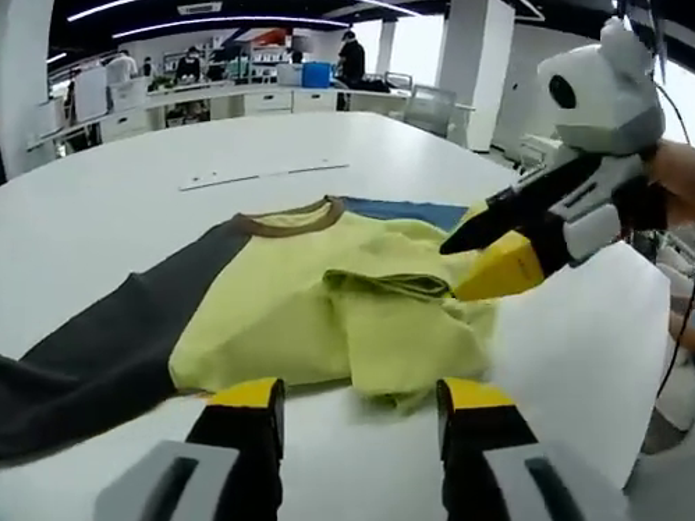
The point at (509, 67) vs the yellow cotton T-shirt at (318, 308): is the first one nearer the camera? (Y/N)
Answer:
N.
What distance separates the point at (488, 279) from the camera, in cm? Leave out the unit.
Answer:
13.6
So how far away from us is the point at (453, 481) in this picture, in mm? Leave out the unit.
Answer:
62
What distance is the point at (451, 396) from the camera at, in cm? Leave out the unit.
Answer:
9.3
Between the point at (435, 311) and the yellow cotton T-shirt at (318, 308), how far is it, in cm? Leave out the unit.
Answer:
7.8
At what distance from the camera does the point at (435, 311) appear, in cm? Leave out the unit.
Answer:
18.8
